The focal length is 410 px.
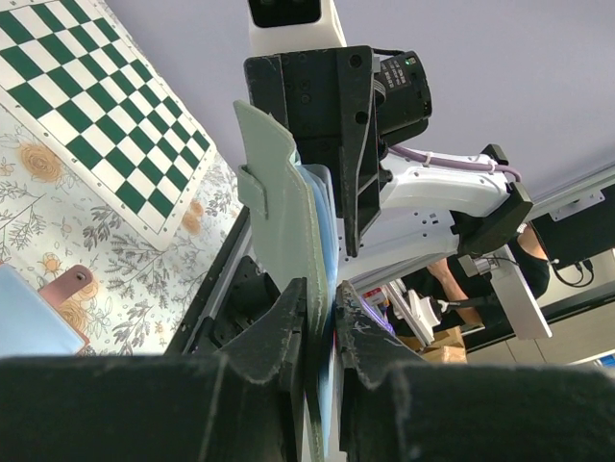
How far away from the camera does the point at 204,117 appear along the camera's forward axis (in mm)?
819

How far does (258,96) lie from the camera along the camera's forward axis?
0.238 meters

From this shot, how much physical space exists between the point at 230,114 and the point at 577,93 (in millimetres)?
649

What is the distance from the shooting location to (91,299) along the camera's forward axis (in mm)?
426

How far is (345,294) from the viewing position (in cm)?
12.5

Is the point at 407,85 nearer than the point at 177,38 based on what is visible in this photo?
Yes

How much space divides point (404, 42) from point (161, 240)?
52.5 cm

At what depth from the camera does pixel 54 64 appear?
0.532m

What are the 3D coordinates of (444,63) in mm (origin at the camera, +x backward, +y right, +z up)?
(-727, 245, 299)

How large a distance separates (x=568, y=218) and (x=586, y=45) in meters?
0.392

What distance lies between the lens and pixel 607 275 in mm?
4475

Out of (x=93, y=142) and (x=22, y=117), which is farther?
(x=93, y=142)

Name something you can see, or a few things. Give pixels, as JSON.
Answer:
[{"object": "green card holder", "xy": [273, 197]}]

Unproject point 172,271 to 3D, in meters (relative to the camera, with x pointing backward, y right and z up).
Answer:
(-0.547, -0.176, -0.054)

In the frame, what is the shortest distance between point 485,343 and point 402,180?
4.739 m

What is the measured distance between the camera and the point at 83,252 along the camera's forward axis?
1.453 feet

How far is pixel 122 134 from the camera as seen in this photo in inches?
23.06

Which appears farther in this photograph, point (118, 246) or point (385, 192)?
point (118, 246)
